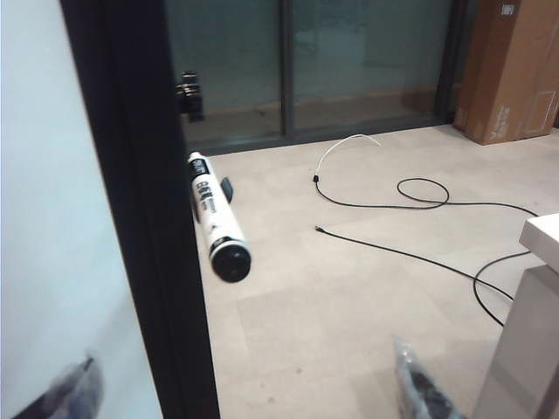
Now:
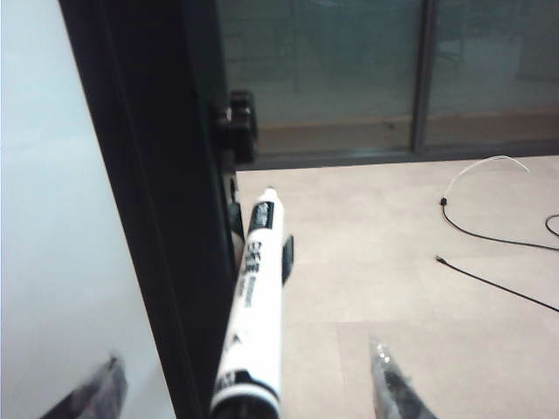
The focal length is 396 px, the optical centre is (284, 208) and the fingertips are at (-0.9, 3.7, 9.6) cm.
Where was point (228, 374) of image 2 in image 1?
[217, 240]
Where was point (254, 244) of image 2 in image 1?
[202, 183]
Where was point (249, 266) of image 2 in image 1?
[204, 195]
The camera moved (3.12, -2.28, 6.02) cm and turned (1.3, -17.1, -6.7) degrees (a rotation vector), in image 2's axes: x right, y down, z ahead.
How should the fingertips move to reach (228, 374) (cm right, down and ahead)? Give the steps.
Match in image 1: (217, 240)
Lens distortion: small
With the camera's turn undone = (217, 240) rotated by (-1.3, 17.1, 6.7) degrees = (332, 248)
Shift in y = 248 - 374 = -126 px
Pixels from centre = 248 - 208 = 40 px
Depth = (focal length * move down - pixels from centre * move ahead) / shift = (396 * (-2.28) - 40 * 6.02) / (-126) = (-902.88 - 240.8) / (-126) = -1143.68 / (-126) = 9.1 cm
Right of the camera = (x - centre x) * depth / focal length = (228 - 284) * 9.1 / 396 = -1.3 cm
Down from the camera = (y - centre y) * depth / focal length = (374 - 208) * 9.1 / 396 = 3.8 cm
From the fingertips = (right, down, depth) - fingertips = (-1.3, 3.8, 9.1) - (-0.9, 3.7, 9.6) = (-0.4, 0.1, -0.5) cm
Between the fingers? yes
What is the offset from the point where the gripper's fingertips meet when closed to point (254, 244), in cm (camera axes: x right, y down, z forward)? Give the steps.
Match in image 1: (202, 183)
Lens distortion: small
With the camera's turn undone = (202, 183) rotated by (-1.3, 17.1, 6.7) degrees = (324, 190)
Shift in x = 324 - 254 = 70 px
Pixels from centre = 324 - 284 = 40 px
Depth = (focal length * move right - pixels from centre * move ahead) / shift = (396 * 3.12 - 40 * 6.02) / 70 = (1235.52 - 240.8) / 70 = 994.72 / 70 = 14.2 cm
Right of the camera = (x - centre x) * depth / focal length = (254 - 284) * 14.2 / 396 = -1.1 cm
Down from the camera = (y - centre y) * depth / focal length = (244 - 208) * 14.2 / 396 = 1.3 cm
From the fingertips = (right, down, depth) - fingertips = (-1.1, 1.3, 14.2) - (-0.9, 3.7, 9.6) = (-0.2, -2.4, 4.6) cm
Between the fingers? no
